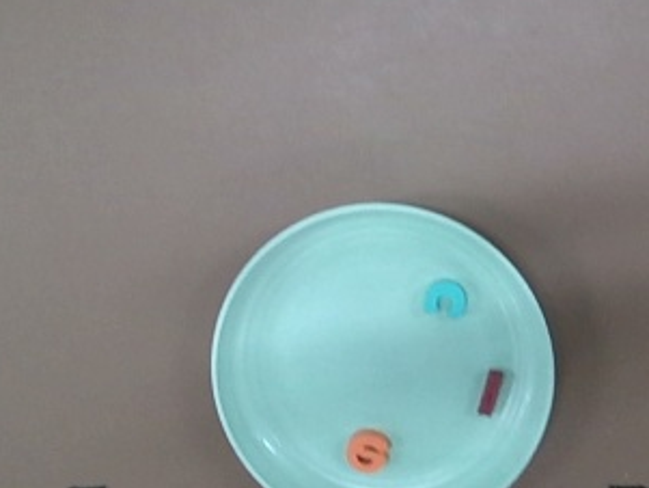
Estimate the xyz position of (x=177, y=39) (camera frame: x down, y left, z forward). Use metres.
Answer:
(-0.121, 0.085, 0.497)

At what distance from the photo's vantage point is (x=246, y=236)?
1.672 feet

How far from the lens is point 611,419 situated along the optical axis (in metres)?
0.492

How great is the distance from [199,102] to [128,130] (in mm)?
47

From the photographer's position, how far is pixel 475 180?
18.98 inches

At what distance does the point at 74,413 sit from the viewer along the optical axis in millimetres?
546

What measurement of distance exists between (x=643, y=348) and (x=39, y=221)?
0.372 meters

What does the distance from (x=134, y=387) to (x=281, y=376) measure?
9.4cm

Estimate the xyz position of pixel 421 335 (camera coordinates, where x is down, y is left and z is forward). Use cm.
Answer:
(5.4, -5.9, 49.8)

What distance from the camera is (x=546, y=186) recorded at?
1.562 ft

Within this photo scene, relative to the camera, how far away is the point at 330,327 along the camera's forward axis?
0.506m

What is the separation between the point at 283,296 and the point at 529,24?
214 millimetres

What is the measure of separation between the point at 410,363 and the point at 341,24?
0.668ft

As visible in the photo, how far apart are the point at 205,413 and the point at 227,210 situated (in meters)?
0.127

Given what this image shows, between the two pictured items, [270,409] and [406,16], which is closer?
[406,16]

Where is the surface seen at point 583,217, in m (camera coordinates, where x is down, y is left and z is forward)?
(-0.016, -0.151, 0.475)

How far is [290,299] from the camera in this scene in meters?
0.506

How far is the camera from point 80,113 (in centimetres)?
51.4

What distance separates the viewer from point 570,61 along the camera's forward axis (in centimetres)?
46.2
